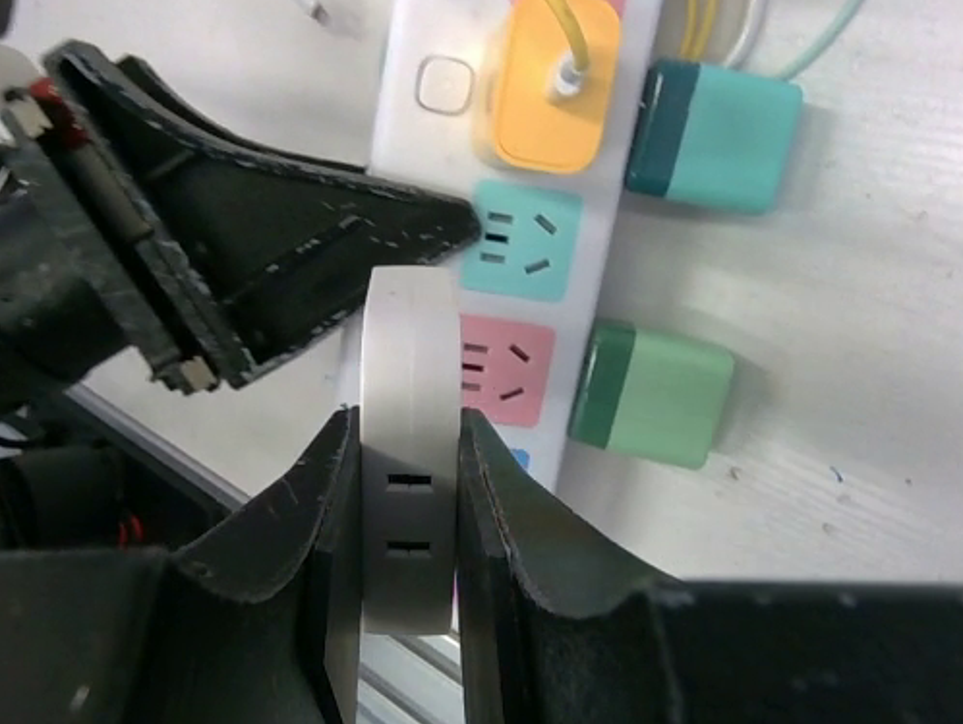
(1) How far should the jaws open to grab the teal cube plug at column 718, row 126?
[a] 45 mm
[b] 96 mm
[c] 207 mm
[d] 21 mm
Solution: a
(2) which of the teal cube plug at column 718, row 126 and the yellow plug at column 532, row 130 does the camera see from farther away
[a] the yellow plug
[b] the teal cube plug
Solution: b
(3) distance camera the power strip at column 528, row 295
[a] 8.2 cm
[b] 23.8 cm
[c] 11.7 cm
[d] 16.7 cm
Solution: b
